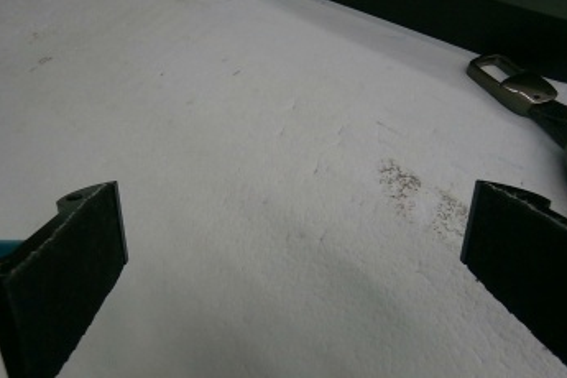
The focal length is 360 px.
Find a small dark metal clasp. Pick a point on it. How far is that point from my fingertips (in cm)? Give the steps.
Where the fingertips would meet: at (282, 201), depth ≈ 11.2 cm
Small dark metal clasp: at (525, 91), depth ≈ 16.8 cm
Forward = object depth − fingertip depth = 16.8 − 11.2 = 5.6 cm
Right of the fingertips ≈ 12.0 cm
Down from the fingertips ≈ -4.9 cm
Straight-line distance = √(forward² + right² + down²) = √(5.6² + 12.0² + (-4.9)²) = 14.1 cm
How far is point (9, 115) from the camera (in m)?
0.199
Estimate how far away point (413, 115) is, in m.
0.175
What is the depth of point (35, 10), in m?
0.263
